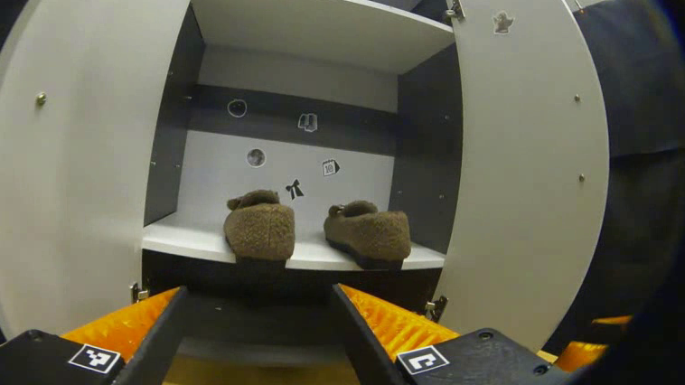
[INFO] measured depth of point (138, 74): 23 cm.
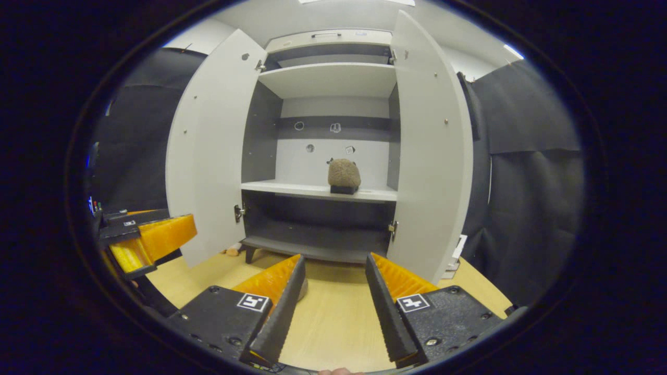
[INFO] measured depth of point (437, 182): 20 cm.
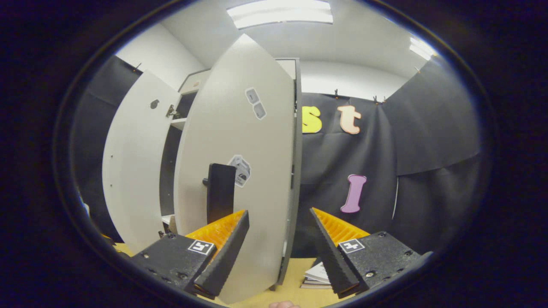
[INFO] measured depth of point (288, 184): 33 cm.
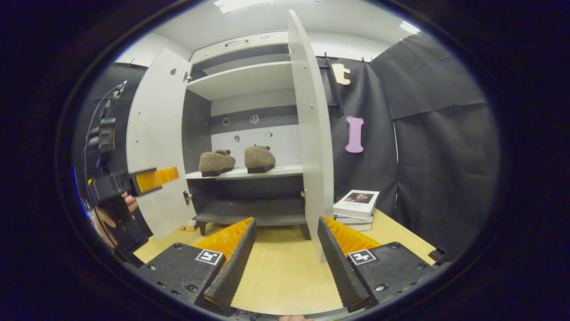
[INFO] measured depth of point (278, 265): 35 cm.
